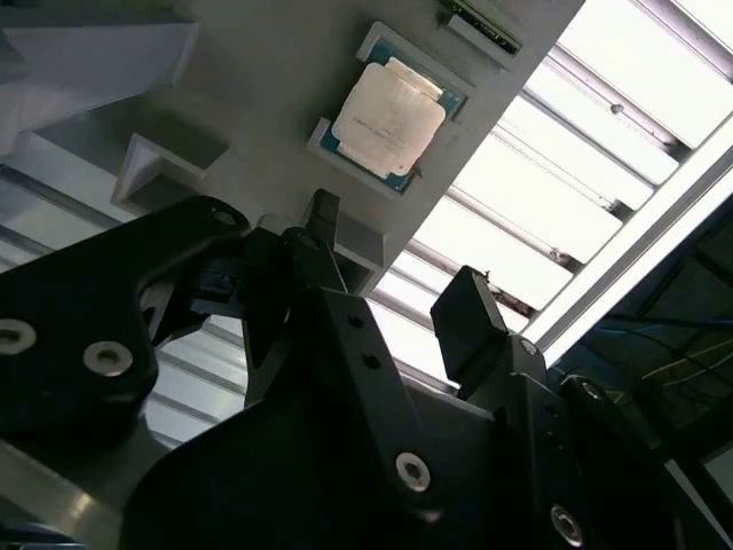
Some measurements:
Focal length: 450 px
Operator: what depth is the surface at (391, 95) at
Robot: 20.4 centimetres
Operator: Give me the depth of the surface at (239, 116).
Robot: 22.4 centimetres
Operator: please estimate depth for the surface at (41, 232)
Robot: 26.3 centimetres
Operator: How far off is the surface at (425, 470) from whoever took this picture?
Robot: 6.3 centimetres
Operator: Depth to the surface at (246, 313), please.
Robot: 10.7 centimetres
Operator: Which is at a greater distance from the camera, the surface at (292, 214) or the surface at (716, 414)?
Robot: the surface at (716, 414)
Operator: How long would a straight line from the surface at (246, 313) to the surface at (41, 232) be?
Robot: 22.8 centimetres
